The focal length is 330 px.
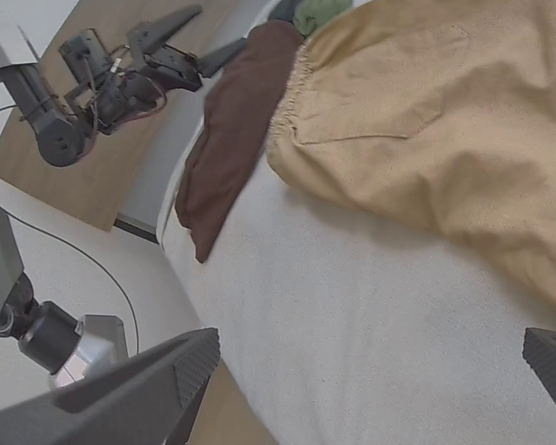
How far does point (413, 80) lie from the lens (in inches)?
8.93

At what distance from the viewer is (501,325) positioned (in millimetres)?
137

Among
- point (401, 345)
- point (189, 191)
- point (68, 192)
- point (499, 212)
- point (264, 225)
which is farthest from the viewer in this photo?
point (68, 192)

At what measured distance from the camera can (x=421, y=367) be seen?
16.9 cm

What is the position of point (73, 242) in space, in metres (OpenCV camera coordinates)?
(-0.574, 0.069, 0.895)

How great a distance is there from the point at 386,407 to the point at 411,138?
0.170 meters

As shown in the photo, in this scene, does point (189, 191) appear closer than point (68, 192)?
Yes

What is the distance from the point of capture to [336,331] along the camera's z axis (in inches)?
9.28

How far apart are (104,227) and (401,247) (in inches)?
36.06

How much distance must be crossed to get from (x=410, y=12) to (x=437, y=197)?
0.194m

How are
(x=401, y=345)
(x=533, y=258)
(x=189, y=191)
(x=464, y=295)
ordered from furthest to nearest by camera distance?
(x=189, y=191), (x=401, y=345), (x=464, y=295), (x=533, y=258)

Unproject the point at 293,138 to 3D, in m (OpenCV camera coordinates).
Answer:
(0.013, -0.078, 0.301)

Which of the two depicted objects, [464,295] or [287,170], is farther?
[287,170]

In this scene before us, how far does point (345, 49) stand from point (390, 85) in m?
0.096

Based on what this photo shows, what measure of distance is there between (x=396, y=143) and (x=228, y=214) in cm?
33.2

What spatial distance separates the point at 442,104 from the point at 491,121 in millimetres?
38

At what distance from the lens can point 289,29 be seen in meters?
0.509

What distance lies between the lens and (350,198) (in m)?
0.224

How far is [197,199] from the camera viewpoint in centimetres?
57.0

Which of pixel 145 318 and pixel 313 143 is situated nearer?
pixel 313 143

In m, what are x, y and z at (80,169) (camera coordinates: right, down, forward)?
(-0.548, -0.126, 0.868)

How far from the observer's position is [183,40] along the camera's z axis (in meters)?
0.899

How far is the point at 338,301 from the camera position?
0.801 ft
